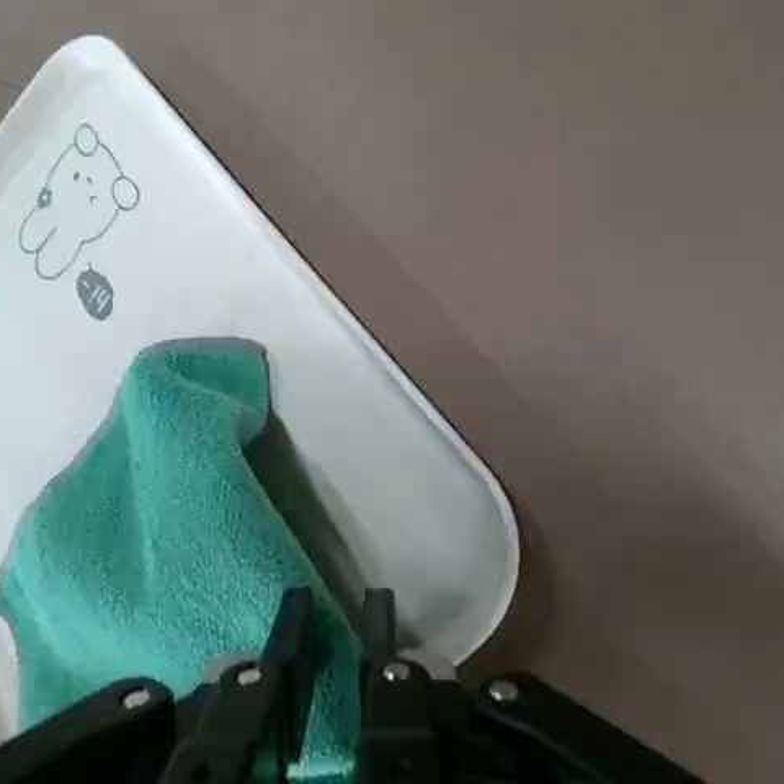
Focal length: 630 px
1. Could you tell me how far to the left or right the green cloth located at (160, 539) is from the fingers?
Left 53 millimeters
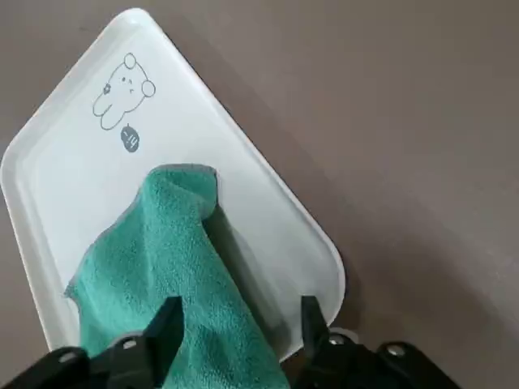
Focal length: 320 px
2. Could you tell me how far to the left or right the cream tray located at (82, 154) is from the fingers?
Left 152 millimeters
